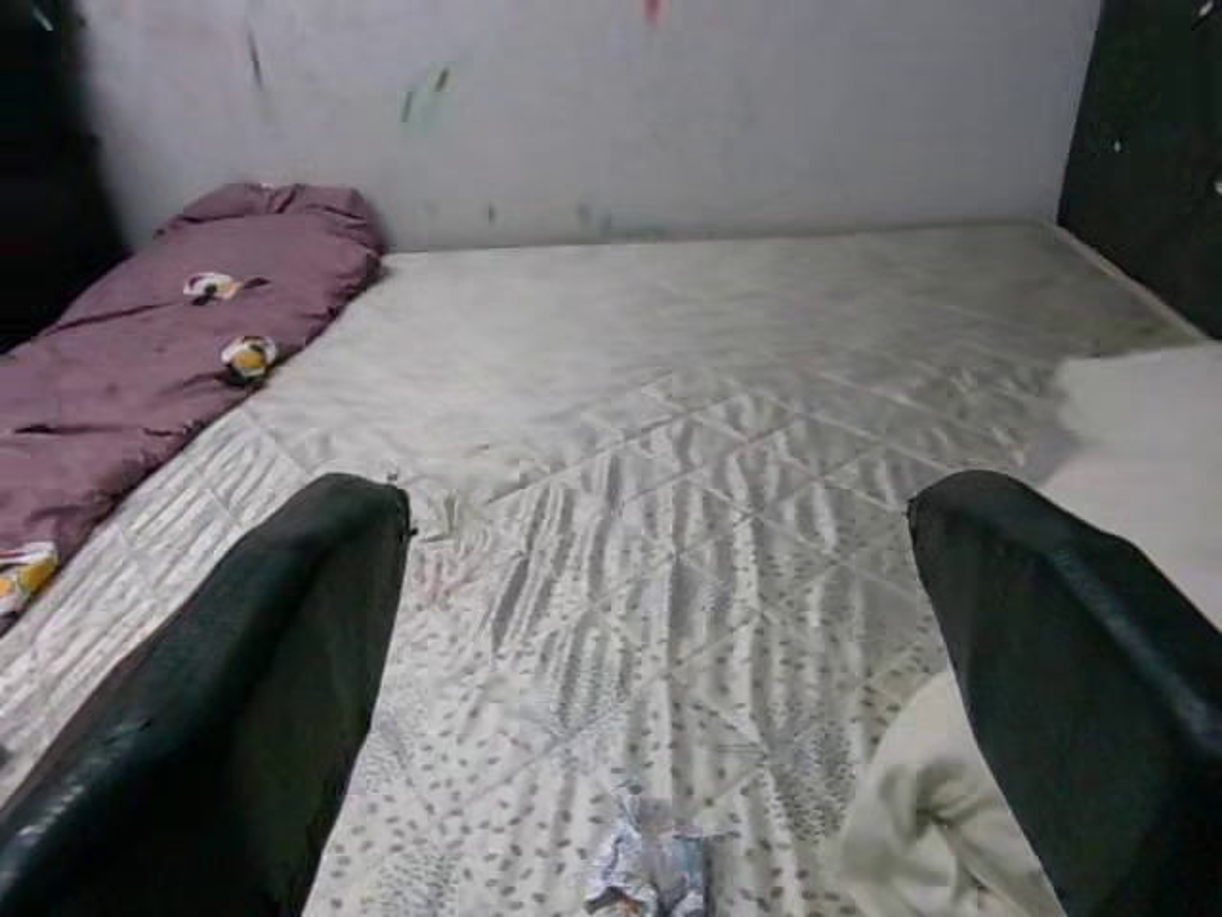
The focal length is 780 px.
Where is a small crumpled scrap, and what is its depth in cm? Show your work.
Pixel: (650, 860)
Endpoints: (594, 855), (709, 855)
Apparent size = 709 - 594 = 115 px
Physical size ≈ 6.6 cm
Distance from the camera = focal length * physical size / apparent size = 780 * 6.6 / 115 = 44.8 cm
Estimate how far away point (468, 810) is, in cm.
49.8
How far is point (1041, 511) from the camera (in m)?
0.08
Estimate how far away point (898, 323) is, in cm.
104.0
